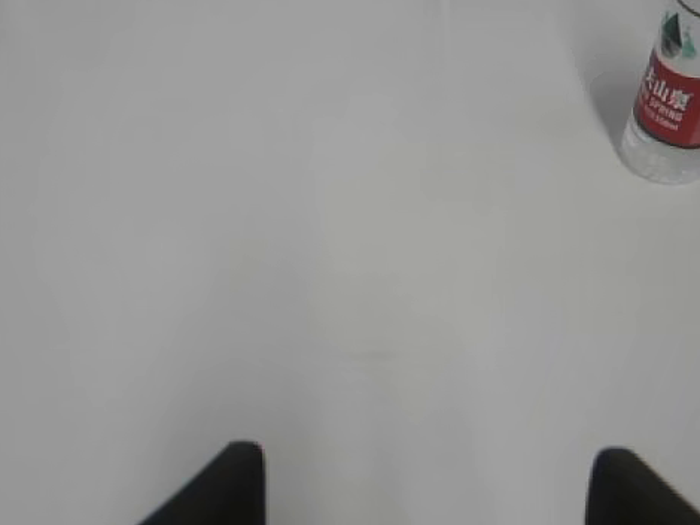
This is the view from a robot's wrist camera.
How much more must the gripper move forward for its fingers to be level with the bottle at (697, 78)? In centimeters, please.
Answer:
Approximately 33.4 cm.
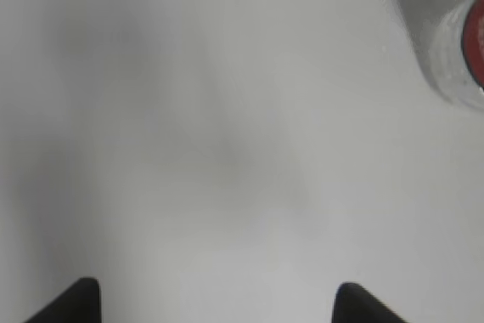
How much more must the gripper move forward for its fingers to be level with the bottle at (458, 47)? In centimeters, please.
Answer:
Approximately 12.3 cm.
